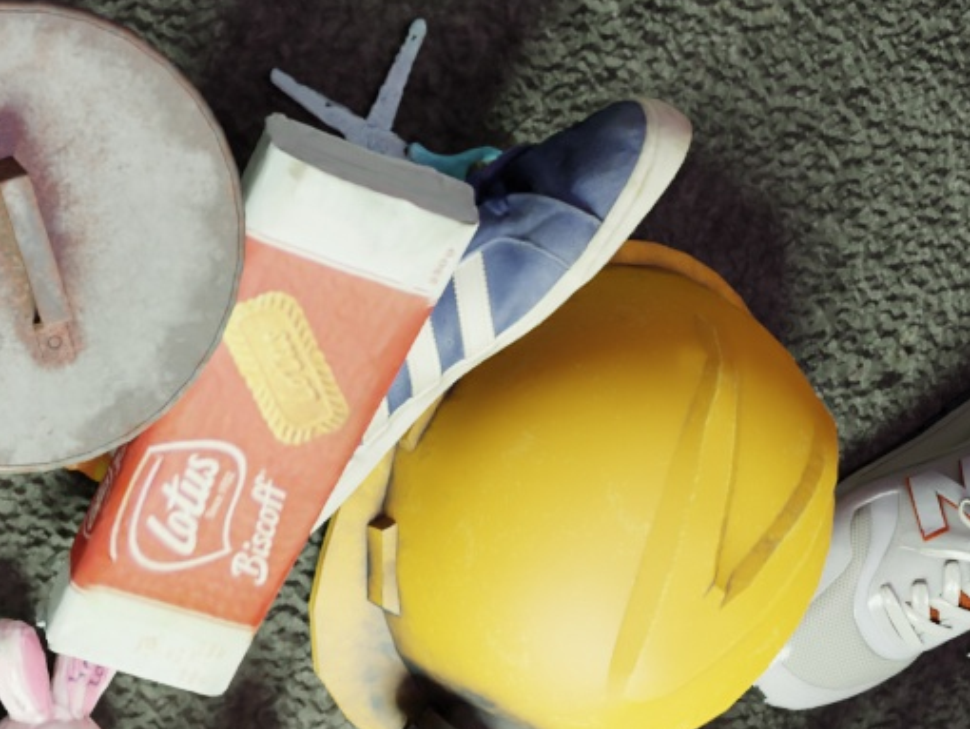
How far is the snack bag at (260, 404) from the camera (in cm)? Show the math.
Opposite edges: (381, 155), (139, 679)
Real span ≈ 20.4 cm
Span in pixels = √((381 - 139)² + (679 - 155)²) = 577 px
Focal length ≈ 1750 px
Depth = focal length × real span / span in pixels = 1750 × 20.4 / 577 = 61.9 cm
